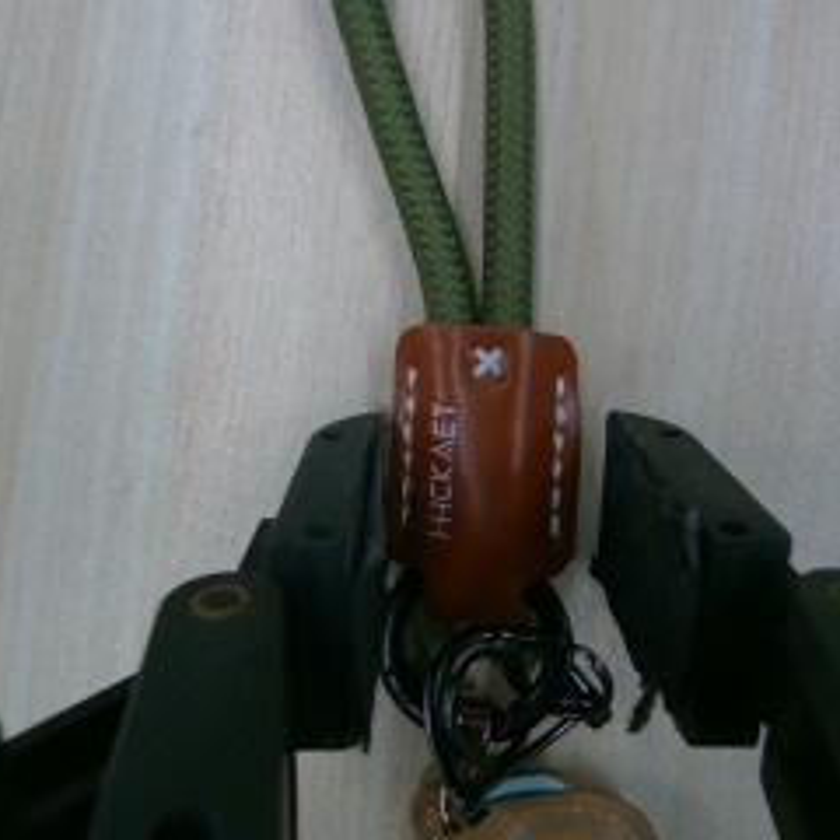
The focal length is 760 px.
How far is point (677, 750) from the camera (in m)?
0.112
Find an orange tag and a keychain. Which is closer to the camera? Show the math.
Orange tag: pixel (484, 425), depth ≈ 8.4 cm
Keychain: pixel (495, 691), depth ≈ 10.7 cm
Comparison: 8.4 < 10.7
Answer: orange tag
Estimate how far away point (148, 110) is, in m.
0.109
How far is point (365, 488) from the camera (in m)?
0.082
